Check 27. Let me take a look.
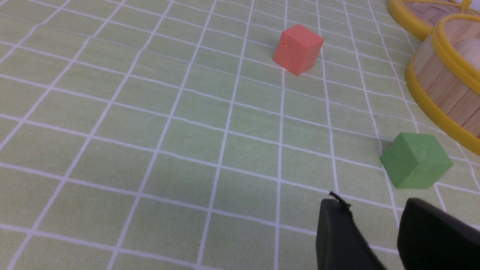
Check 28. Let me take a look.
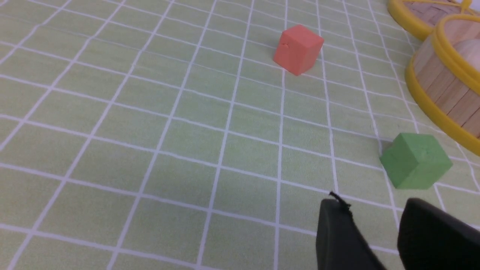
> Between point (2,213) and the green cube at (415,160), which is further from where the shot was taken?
the green cube at (415,160)
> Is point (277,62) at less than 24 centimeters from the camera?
no
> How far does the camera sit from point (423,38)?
50.8 centimeters
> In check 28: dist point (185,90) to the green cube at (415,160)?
20.2 centimeters
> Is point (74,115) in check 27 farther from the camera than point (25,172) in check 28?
yes
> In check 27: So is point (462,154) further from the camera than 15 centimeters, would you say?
yes
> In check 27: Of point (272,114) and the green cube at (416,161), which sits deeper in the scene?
point (272,114)
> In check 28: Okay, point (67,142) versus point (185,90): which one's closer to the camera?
point (67,142)
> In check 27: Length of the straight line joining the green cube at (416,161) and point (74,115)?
26.4 centimeters
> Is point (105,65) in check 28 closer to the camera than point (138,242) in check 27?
no
